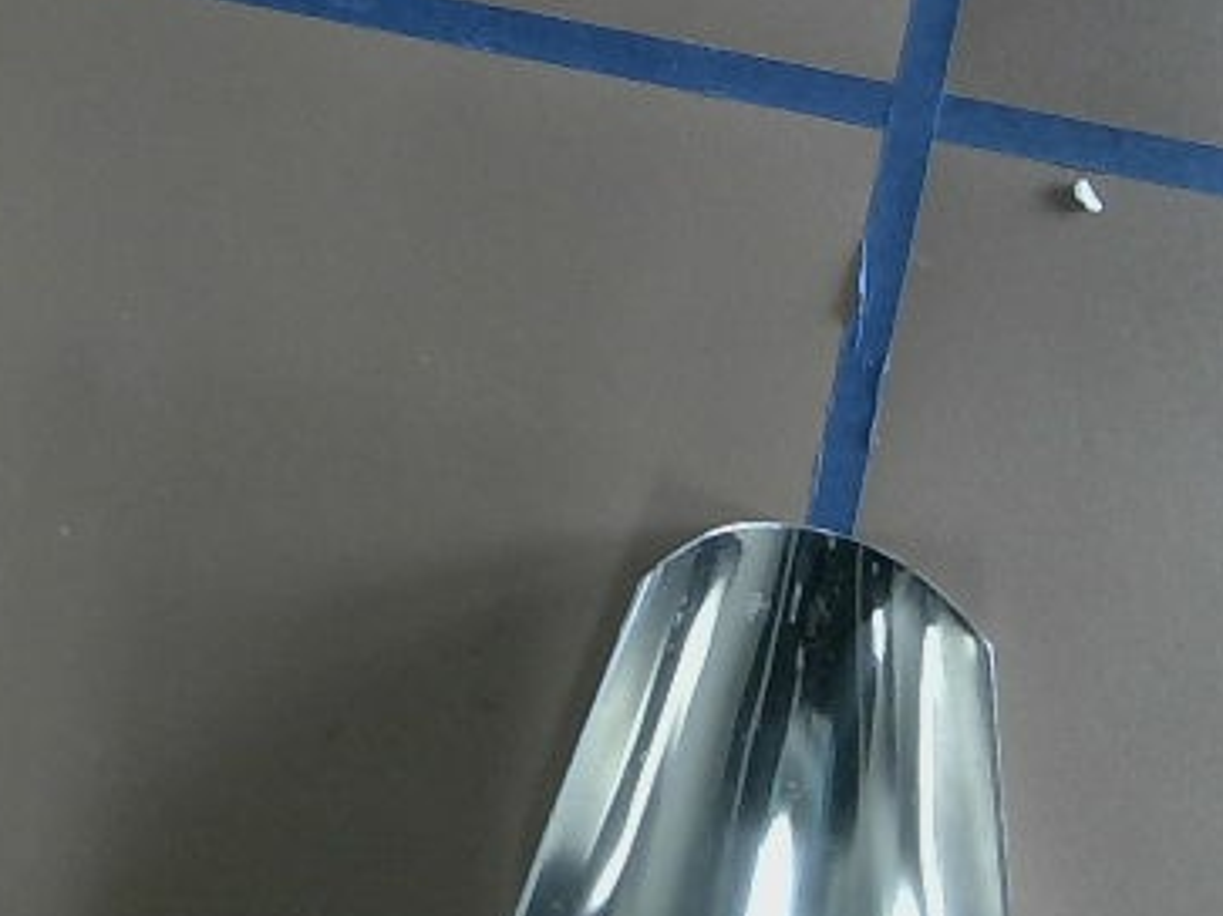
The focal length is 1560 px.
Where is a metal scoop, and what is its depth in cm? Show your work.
Position in the image: (766, 897)
Endpoints: (554, 811), (998, 811)
Span in the image = 998 - 554 = 444 px
Physical span: about 8.7 cm
Depth = focal length * physical span / span in the image = 1560 * 8.7 / 444 = 30.6 cm
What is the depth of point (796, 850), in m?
0.293
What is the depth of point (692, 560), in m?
0.309
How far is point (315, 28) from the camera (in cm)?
32.7
